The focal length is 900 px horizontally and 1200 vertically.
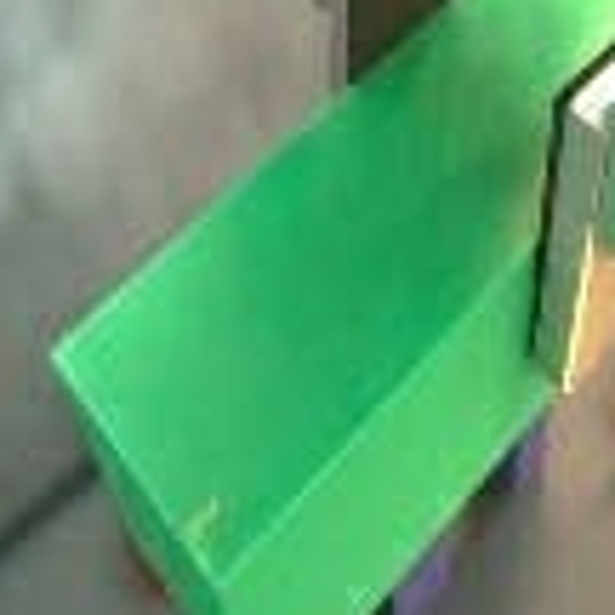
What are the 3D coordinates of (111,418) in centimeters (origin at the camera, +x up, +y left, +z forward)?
(-1.2, 2.7, 12.7)

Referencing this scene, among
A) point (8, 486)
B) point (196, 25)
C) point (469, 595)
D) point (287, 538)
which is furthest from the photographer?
point (196, 25)

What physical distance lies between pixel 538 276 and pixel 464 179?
1.7 centimetres

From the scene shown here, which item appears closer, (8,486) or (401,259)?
(401,259)

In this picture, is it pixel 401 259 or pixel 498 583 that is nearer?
pixel 401 259

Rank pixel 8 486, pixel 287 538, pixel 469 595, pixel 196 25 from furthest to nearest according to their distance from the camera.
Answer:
pixel 196 25 > pixel 8 486 > pixel 469 595 > pixel 287 538

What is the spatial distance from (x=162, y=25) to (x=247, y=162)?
6.1cm

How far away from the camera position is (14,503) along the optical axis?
403mm

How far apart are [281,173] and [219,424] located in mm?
36

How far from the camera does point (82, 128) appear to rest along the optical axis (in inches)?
16.67

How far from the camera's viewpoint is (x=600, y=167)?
116 millimetres

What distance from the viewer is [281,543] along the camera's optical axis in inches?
4.81

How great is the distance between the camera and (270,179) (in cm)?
14.7

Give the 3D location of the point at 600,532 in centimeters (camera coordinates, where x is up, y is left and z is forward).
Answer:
(-7.4, -12.9, 37.5)

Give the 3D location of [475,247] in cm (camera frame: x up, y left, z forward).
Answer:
(0.7, -2.6, 13.7)

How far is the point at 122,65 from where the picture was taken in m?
0.432

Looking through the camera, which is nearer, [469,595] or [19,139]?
[469,595]

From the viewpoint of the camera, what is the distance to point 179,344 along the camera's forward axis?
0.434 feet

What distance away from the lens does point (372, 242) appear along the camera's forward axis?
0.458 ft

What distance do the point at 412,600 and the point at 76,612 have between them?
0.143m

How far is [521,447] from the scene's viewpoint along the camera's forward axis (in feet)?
1.175

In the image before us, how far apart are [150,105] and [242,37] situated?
5.3 centimetres

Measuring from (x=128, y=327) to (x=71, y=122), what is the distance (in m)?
0.305
